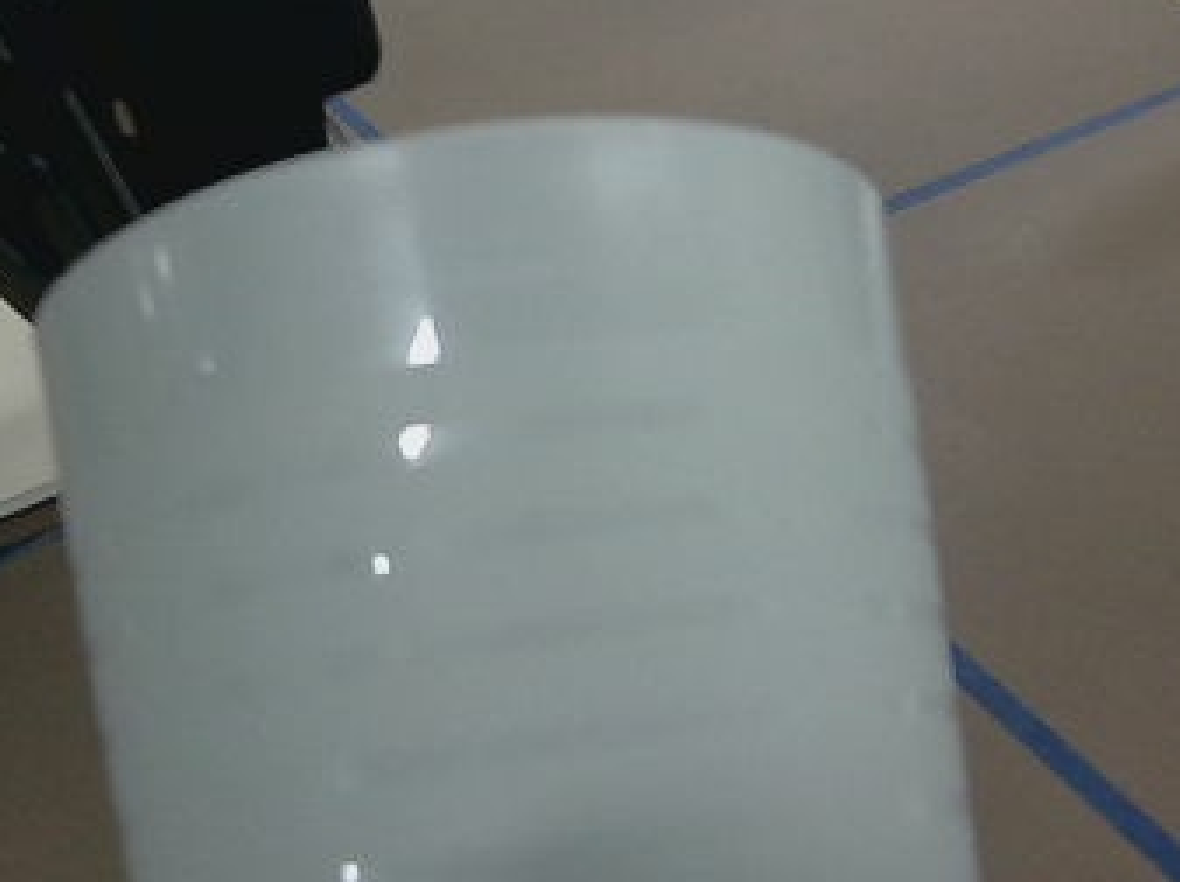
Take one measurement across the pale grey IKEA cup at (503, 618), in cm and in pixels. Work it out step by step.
Actual span: about 7.2 cm
Opposite edges: (97, 675), (932, 558)
Span in the image = sqrt((932 - 97)^2 + (675 - 558)^2) = 843 px
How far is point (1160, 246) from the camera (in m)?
0.64
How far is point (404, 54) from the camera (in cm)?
88.2
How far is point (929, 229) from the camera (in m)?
0.67
